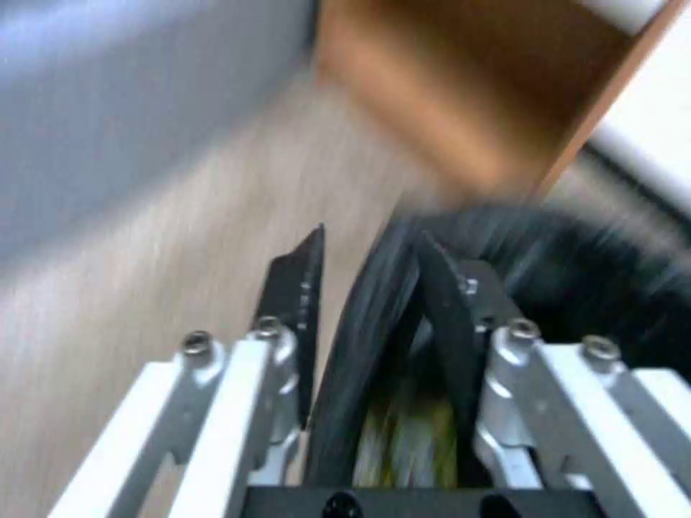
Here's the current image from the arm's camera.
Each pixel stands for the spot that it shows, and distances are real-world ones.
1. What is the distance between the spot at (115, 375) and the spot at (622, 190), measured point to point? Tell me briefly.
They're about 84.6 cm apart.
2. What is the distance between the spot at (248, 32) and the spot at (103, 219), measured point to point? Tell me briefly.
They're about 26.0 cm apart.
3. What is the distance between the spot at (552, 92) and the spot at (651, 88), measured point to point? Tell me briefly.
They're about 19.3 cm apart.
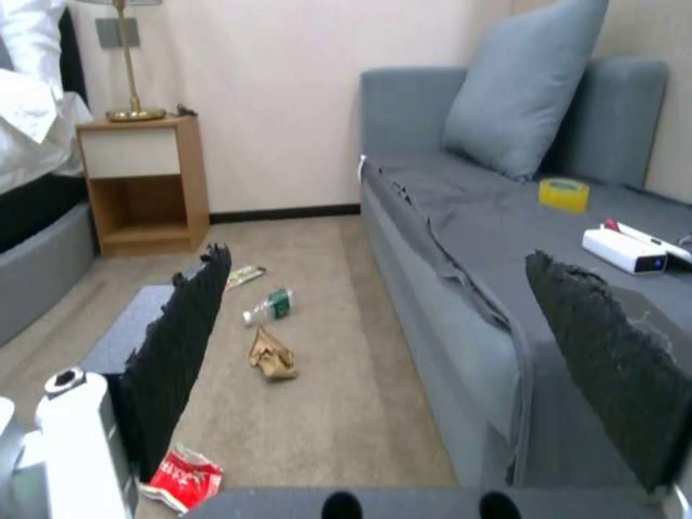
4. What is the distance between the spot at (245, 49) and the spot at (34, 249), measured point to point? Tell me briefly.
They're about 107.6 cm apart.
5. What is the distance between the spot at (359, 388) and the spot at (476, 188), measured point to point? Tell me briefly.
They're about 57.9 cm apart.
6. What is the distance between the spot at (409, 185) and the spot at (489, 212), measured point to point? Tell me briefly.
They're about 27.0 cm apart.
